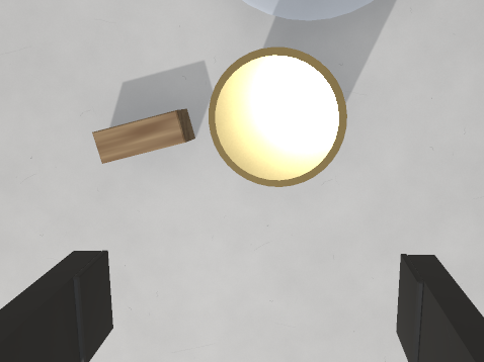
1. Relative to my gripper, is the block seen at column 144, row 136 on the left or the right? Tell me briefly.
It's left for the block seen at column 144, row 136.
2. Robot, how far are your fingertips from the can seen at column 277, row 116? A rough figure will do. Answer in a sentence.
The fingertips are 120 mm from the can seen at column 277, row 116.
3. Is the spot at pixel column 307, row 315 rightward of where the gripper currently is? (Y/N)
Y
